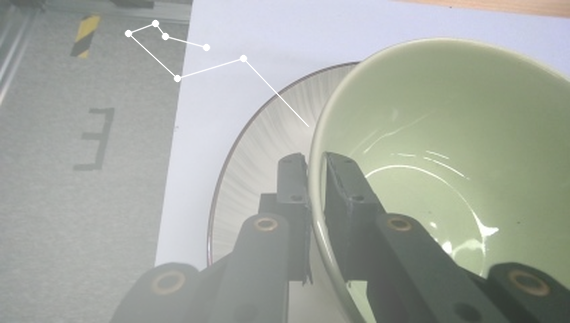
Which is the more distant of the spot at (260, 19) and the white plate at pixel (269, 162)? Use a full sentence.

Of the spot at (260, 19) and the white plate at pixel (269, 162), the one farther from the camera is the spot at (260, 19).

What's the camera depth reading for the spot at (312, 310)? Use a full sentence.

The spot at (312, 310) has a depth from the camera of 10.4 cm.

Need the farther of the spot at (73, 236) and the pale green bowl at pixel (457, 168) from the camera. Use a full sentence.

Between the spot at (73, 236) and the pale green bowl at pixel (457, 168), the greater distance from the camera belongs to the spot at (73, 236).

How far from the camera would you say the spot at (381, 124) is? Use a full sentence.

Judging by eye, the spot at (381, 124) is 12.6 cm from the camera.

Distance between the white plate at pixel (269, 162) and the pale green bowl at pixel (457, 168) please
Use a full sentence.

The direct distance between the white plate at pixel (269, 162) and the pale green bowl at pixel (457, 168) works out to 8.9 cm.

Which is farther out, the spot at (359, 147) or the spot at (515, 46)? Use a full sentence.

Measured from the camera, the farther of the spot at (359, 147) and the spot at (515, 46) is the spot at (515, 46).

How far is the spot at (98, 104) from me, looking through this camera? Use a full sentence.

In camera coordinates, the spot at (98, 104) has a depth of 88.4 cm.

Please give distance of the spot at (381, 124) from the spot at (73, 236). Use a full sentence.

The vector from the spot at (381, 124) to the spot at (73, 236) has a length of 85.3 cm.

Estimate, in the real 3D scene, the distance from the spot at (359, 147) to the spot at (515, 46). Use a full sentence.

The distance from the spot at (359, 147) to the spot at (515, 46) is 19.4 cm.

